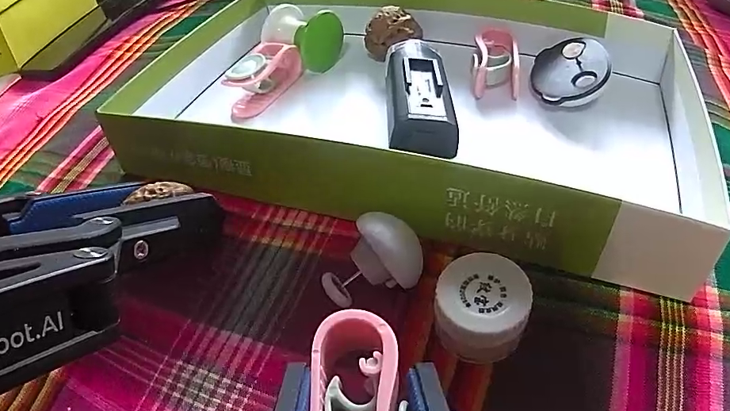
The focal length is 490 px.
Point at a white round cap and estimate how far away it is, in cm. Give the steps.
Position in the image: (483, 301)
Edges: (483, 253), (483, 362)
Span in pixels = 362 - 253 = 109 px
Real span: about 3.0 cm
Depth = focal length * real span / span in pixels = 490 * 3.0 / 109 = 13.5 cm
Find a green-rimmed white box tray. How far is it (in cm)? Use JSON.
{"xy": [510, 187], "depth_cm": 13.2}
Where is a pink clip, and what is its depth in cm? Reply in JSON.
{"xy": [347, 331], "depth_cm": 12.4}
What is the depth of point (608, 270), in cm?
14.0
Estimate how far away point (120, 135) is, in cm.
18.9
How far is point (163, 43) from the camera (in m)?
0.315
